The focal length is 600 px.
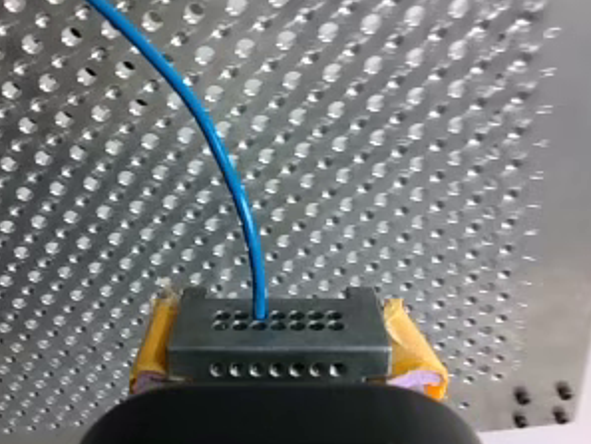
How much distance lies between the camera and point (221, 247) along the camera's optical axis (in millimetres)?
366

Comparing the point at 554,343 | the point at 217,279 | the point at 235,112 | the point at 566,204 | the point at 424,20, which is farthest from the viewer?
the point at 554,343

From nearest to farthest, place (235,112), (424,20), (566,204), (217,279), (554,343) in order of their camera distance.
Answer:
1. (424,20)
2. (235,112)
3. (566,204)
4. (217,279)
5. (554,343)

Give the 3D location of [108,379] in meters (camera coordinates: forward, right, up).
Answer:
(0.435, -0.138, -0.116)

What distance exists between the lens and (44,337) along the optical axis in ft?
1.338

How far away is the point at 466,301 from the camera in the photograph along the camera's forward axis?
39.6 cm

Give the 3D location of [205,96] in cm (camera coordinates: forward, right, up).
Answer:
(30.4, -4.6, 6.4)

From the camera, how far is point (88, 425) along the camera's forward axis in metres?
0.467

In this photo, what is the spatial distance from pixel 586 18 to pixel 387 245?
15.5 centimetres

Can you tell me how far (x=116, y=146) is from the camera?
323 millimetres

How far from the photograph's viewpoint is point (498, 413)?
0.466 meters

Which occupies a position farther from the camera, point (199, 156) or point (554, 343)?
point (554, 343)

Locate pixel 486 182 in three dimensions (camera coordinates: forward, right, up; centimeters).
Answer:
(34.0, 10.6, 2.2)

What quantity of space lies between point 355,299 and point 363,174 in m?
0.221

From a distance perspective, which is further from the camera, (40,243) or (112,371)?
(112,371)

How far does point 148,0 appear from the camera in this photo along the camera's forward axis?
0.905ft

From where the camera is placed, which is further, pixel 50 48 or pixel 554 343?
pixel 554 343

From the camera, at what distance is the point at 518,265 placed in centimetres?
37.7

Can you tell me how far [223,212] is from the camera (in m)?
0.348

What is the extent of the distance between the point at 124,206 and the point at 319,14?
15.3 cm

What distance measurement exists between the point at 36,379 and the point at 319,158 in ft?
0.901

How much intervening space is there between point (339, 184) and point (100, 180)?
0.441 feet

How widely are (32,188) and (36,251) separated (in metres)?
0.048
